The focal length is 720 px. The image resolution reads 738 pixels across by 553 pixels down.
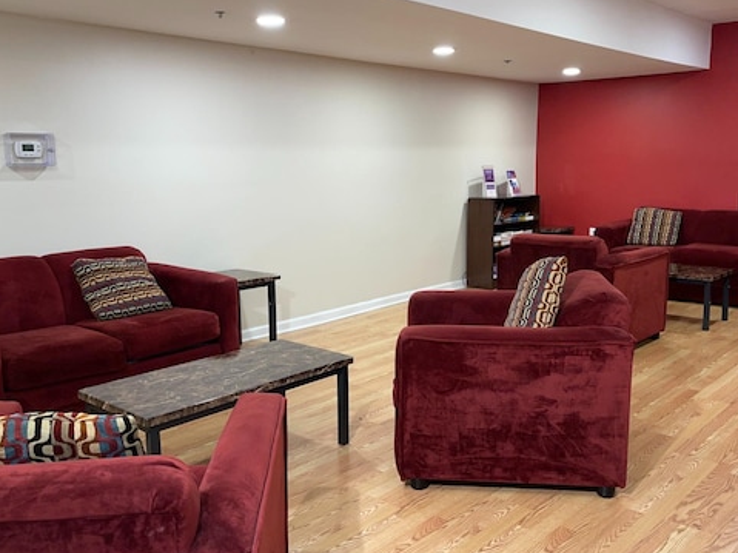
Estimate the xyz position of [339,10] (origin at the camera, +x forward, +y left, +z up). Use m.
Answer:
(3.77, 0.15, 1.41)

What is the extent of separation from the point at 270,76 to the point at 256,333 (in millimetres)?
1895

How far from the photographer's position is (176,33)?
452 cm

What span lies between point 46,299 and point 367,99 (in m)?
3.13

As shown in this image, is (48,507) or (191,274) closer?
(48,507)

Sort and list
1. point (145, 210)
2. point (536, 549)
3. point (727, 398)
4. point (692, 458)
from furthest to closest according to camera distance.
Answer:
point (145, 210), point (727, 398), point (692, 458), point (536, 549)

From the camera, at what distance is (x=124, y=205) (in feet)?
15.0

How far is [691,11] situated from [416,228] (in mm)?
2951

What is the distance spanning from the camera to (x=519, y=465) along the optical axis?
9.05 ft

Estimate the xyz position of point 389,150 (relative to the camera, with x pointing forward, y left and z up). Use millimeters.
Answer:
(6243, -176, 1104)

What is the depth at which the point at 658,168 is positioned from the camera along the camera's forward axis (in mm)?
7132

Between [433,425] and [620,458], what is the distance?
2.33 feet

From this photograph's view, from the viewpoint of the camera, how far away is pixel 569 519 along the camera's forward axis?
8.63 feet

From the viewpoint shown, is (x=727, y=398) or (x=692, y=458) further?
(x=727, y=398)

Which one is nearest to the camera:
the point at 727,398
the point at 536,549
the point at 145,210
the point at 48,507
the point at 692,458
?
the point at 48,507

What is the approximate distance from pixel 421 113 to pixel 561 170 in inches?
85.0

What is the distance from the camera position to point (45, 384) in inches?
135

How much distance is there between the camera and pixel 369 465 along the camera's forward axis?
123 inches

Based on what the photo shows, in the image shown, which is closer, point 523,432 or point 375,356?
point 523,432

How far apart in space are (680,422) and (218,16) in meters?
3.23

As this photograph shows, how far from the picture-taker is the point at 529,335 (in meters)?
2.65

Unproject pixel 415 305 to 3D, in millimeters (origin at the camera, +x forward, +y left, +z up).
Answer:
(3501, -227, -142)

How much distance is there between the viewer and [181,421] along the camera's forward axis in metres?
2.56
